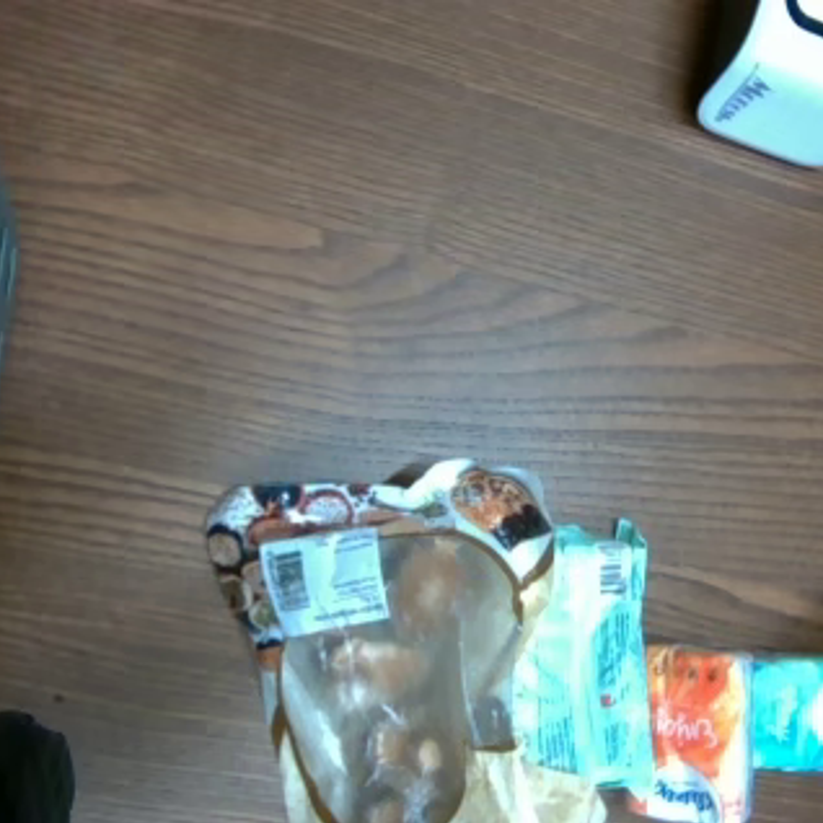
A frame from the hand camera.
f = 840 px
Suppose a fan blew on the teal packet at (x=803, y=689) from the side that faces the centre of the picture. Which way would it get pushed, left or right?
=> right
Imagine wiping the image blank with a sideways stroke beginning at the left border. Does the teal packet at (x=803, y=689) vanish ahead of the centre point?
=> no
